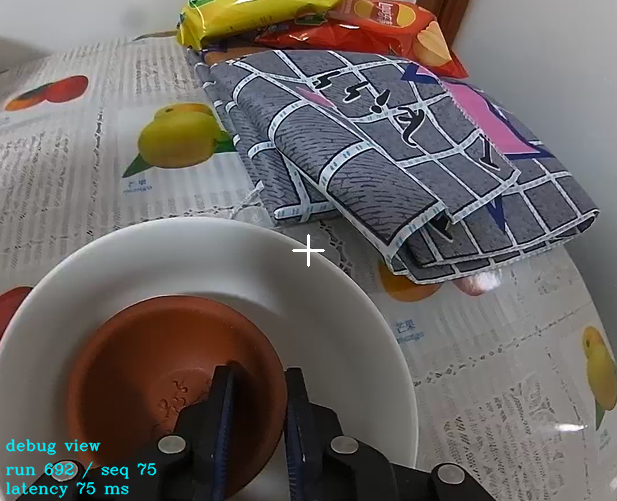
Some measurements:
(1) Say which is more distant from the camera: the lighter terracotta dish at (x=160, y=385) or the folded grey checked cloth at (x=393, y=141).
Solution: The folded grey checked cloth is more distant.
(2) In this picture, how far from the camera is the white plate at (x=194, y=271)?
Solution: The depth is 11.2 centimetres.
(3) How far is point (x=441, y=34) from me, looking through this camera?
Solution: Approximately 28.5 centimetres.
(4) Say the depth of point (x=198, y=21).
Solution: It's 25.3 centimetres away.
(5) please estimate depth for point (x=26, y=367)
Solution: The depth is 7.3 centimetres.
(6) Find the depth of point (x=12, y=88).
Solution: I'd say 23.4 centimetres.
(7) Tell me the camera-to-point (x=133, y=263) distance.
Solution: Around 10.2 centimetres.
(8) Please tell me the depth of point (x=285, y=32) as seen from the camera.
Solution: It's 29.1 centimetres away.
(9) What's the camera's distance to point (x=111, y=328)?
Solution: About 9.7 centimetres.
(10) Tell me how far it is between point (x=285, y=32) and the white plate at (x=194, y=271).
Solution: roughly 28.4 centimetres
